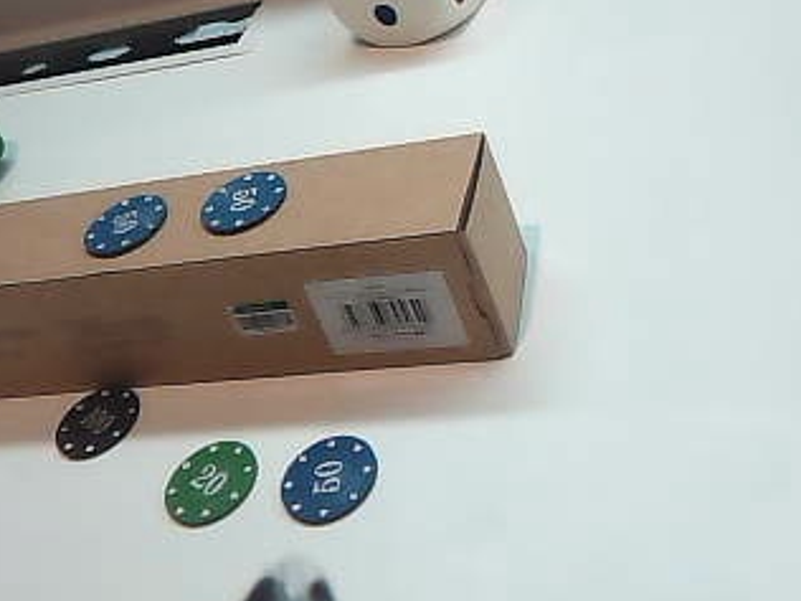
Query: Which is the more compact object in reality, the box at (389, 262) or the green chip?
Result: the green chip
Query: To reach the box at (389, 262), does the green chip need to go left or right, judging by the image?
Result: right
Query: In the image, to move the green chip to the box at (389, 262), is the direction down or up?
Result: up
